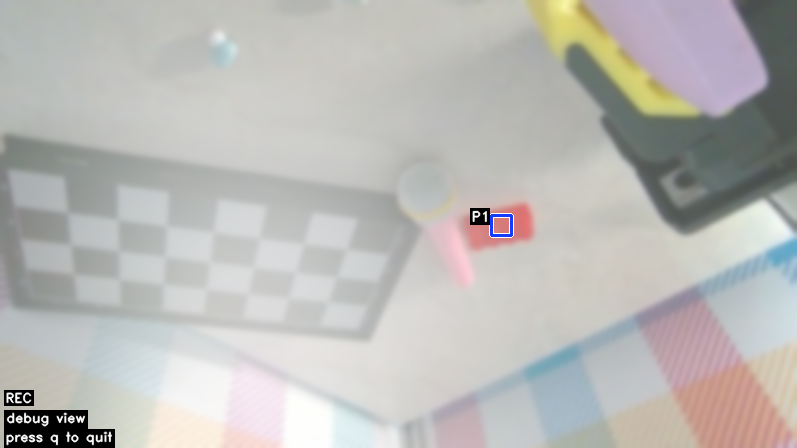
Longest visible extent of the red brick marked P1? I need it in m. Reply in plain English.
About 0.066 m, I think.
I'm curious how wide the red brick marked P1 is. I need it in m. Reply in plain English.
Looks like 0.034 m.
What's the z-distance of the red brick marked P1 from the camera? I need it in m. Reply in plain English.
Its depth is about 0.529 m.
